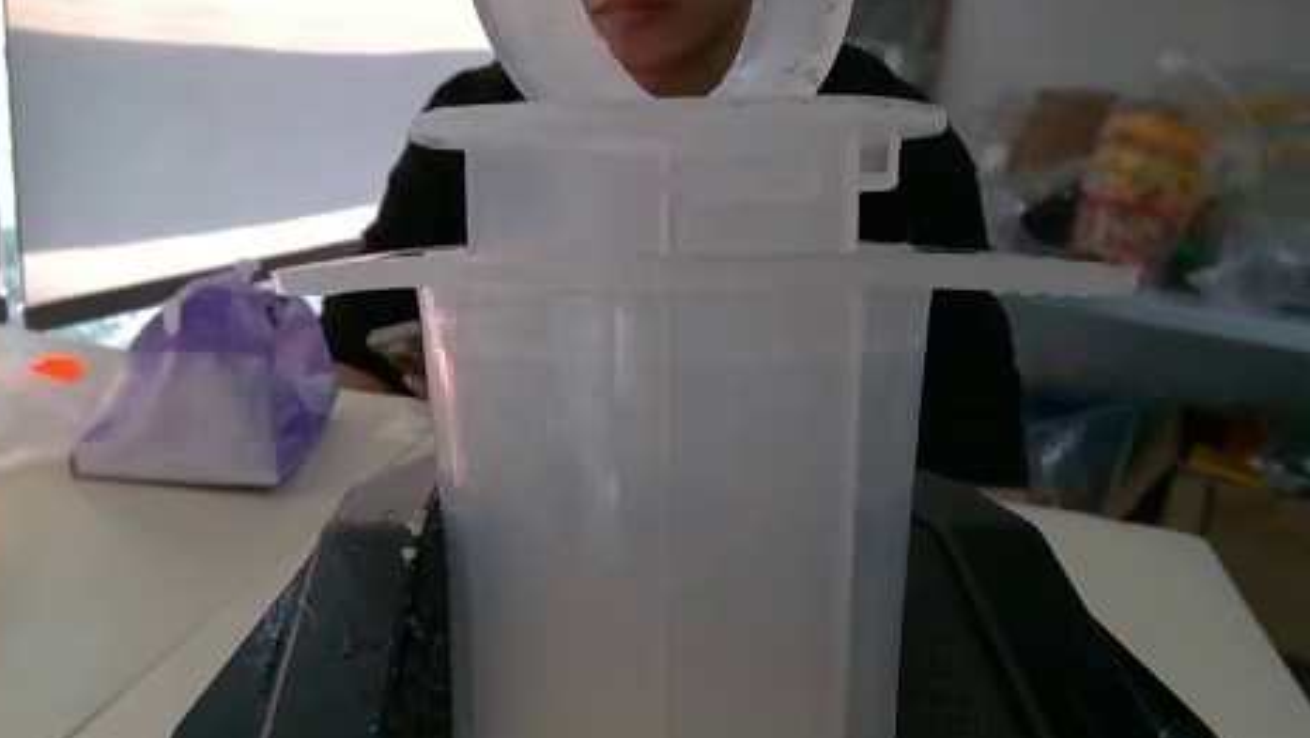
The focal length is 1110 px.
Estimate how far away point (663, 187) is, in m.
0.073
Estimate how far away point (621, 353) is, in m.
0.072
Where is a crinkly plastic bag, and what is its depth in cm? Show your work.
Position in the image: (223, 395)
Endpoints: (131, 352), (308, 451)
Size in the image = √((308 − 131)² + (451 − 352)²) = 203 px
True size ≈ 9.7 cm
Depth = focal length × true size / size in the image = 1110 × 9.7 / 203 = 53.0 cm
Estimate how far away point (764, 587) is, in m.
0.076
